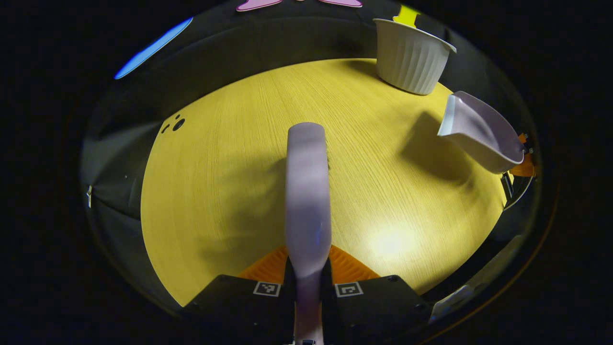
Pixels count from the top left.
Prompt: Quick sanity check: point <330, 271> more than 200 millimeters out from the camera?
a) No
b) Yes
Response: a

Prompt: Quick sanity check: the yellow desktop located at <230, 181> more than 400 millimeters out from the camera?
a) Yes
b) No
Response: b

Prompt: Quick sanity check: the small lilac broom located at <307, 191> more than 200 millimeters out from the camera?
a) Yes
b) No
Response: b

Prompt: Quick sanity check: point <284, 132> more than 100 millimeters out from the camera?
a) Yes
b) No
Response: a

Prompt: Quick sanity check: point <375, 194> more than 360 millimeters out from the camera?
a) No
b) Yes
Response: a

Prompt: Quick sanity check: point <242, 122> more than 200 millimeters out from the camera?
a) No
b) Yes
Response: b

